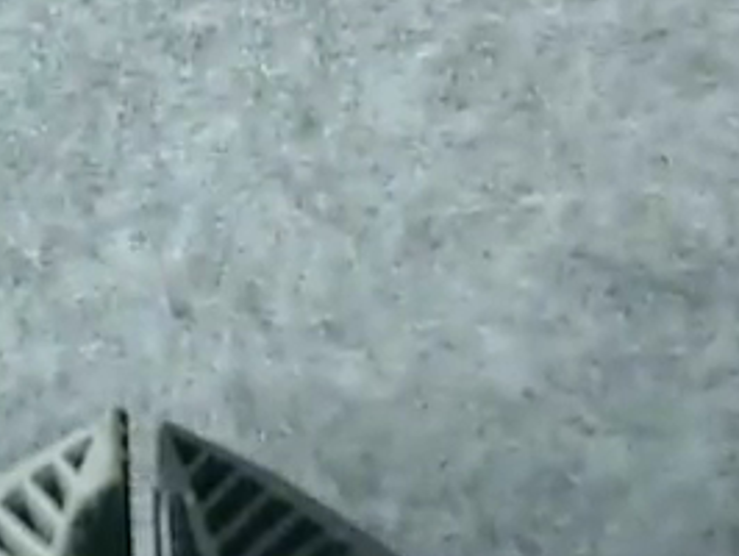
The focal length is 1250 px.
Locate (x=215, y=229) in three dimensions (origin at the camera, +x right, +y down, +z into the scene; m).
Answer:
(-0.024, -0.008, 0.195)

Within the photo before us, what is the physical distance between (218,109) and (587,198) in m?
0.061

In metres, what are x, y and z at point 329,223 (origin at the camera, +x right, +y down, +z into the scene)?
(-0.006, -0.009, 0.196)

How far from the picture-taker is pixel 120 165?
0.654 ft

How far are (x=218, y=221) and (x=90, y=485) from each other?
82mm

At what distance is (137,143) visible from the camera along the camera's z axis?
201 mm

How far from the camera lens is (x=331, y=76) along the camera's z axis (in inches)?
8.24

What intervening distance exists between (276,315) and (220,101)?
0.132ft

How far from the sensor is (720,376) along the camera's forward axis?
0.618 ft

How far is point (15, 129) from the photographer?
0.661ft

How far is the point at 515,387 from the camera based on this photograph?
18.6 centimetres

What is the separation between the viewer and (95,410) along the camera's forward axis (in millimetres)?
181

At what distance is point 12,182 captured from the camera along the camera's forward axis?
0.197 meters

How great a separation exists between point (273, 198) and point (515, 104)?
4.4 centimetres

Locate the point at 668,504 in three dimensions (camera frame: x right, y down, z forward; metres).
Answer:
(0.041, 0.032, 0.180)

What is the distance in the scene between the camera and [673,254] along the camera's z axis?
0.197m

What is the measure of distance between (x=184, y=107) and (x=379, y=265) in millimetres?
43
